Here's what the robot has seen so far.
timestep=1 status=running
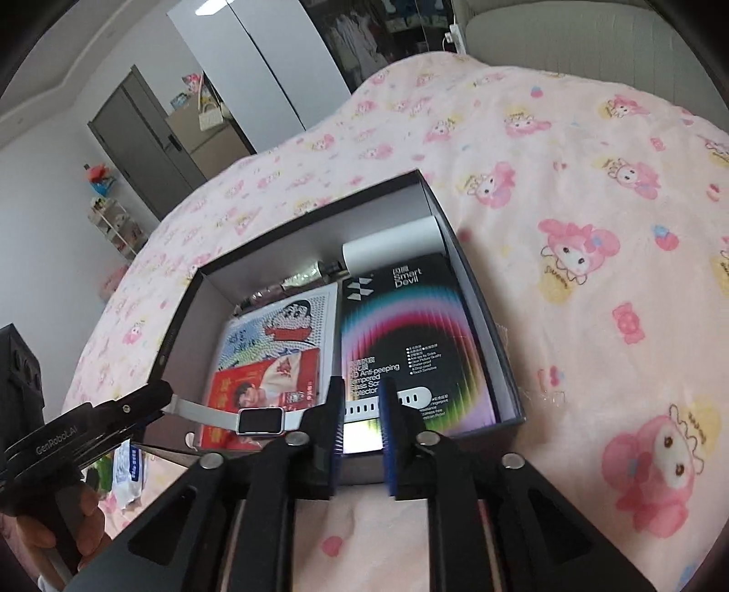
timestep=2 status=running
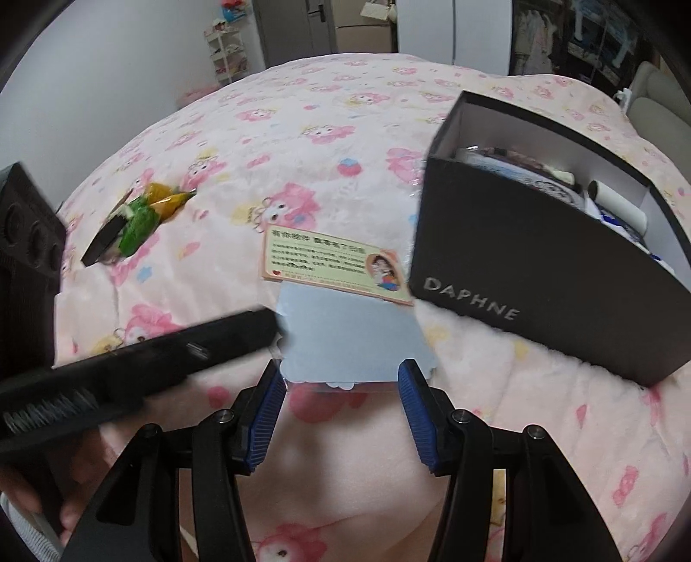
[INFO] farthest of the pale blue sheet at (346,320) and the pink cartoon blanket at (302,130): the pink cartoon blanket
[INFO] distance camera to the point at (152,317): 0.192 metres
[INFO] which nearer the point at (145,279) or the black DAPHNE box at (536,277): the black DAPHNE box at (536,277)
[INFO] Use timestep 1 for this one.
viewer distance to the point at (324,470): 0.073 metres
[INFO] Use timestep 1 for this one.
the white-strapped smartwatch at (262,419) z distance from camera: 0.206 metres
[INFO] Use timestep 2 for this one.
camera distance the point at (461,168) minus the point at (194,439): 0.043 metres
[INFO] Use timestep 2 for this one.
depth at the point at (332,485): 0.122 metres
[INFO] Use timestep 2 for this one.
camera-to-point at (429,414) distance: 0.079 metres
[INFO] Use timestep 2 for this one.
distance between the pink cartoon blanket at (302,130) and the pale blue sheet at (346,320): 0.370 metres
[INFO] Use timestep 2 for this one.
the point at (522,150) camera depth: 0.235 metres
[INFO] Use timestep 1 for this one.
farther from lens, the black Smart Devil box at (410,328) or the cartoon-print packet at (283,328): the cartoon-print packet
